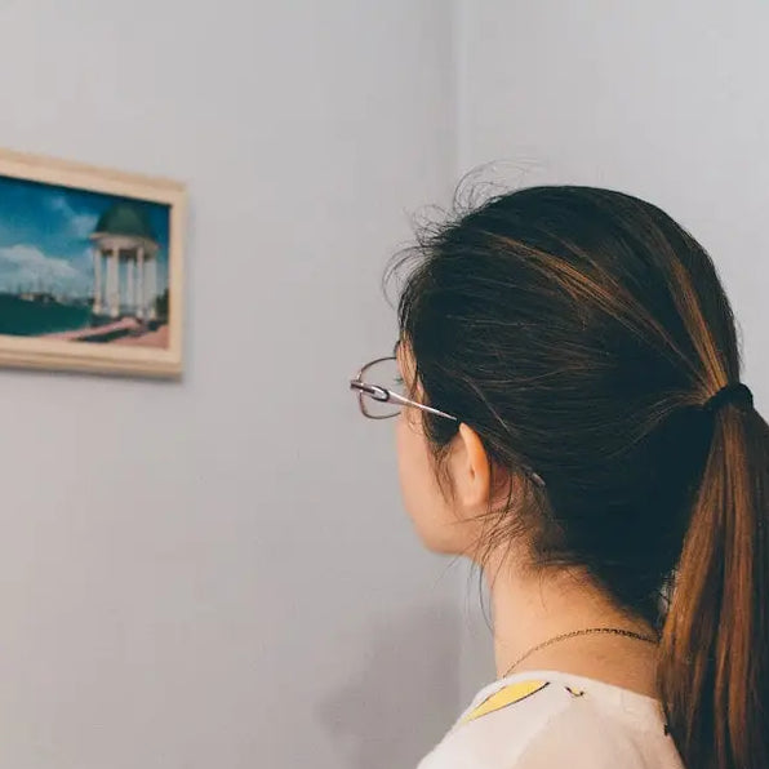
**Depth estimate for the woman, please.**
100.8cm.

